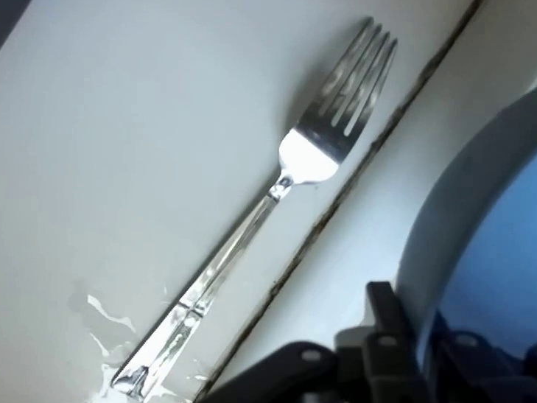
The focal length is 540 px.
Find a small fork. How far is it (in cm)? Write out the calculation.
Pixel: (317, 144)
Edges: (137, 397), (392, 38)
Size in pixels = √((392 - 137)² + (397 - 38)²) = 440 px
Real size ≈ 20.1 cm
Depth = focal length · real size / size in pixels = 540 · 20.1 / 440 = 24.7 cm
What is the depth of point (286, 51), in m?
0.220
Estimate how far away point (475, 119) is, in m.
0.242
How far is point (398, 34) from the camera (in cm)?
22.8
